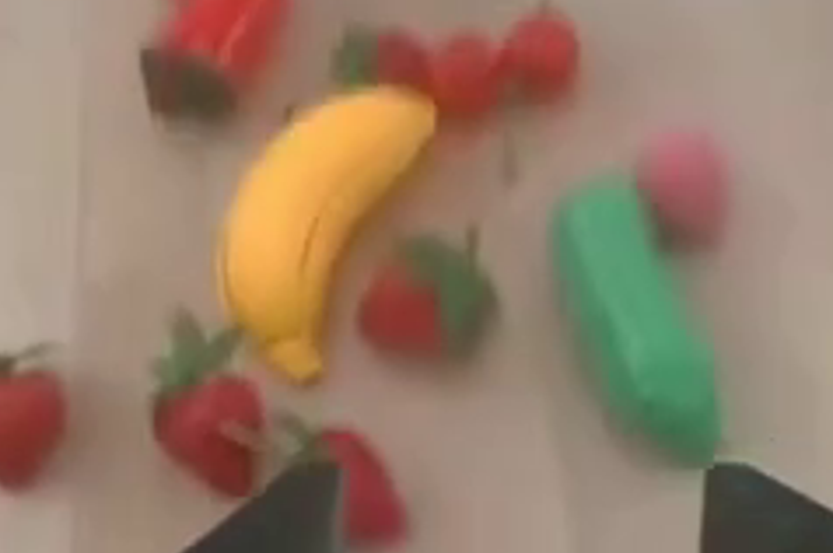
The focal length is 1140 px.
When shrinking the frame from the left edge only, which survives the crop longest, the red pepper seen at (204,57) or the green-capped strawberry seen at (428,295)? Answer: The green-capped strawberry.
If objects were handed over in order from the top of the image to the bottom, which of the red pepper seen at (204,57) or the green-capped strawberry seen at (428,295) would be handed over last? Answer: The green-capped strawberry.
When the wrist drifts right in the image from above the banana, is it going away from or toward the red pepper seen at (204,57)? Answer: Away from.
